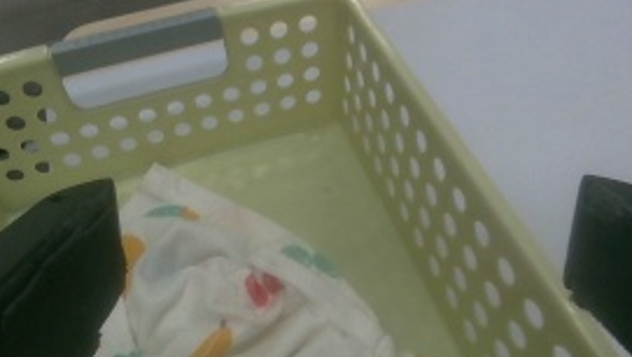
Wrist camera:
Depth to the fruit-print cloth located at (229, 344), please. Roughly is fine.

0.19 meters.

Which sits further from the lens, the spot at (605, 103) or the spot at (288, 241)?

The spot at (605, 103).

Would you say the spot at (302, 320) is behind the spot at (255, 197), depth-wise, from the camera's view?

No.

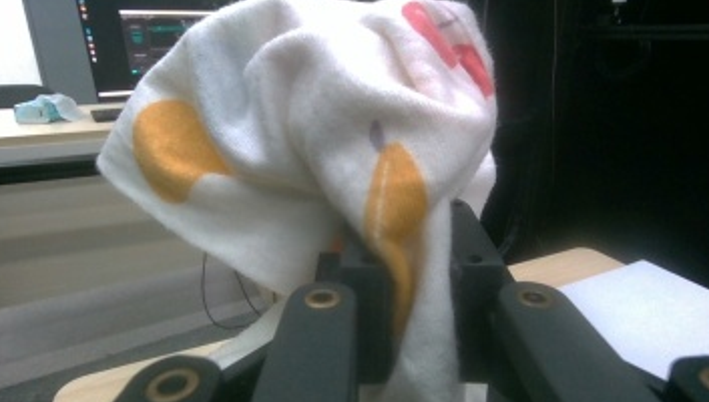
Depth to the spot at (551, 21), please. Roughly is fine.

1.34 meters.

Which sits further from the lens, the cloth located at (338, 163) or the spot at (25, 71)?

The spot at (25, 71).

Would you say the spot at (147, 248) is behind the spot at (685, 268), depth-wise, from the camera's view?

Yes.

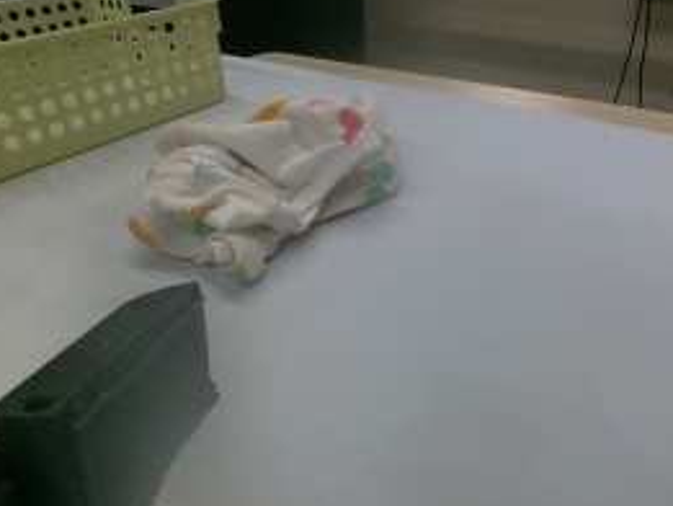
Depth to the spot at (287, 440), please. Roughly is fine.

0.19 meters.

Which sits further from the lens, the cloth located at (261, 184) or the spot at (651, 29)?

The spot at (651, 29).

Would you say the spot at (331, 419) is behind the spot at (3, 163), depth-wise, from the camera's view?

No.

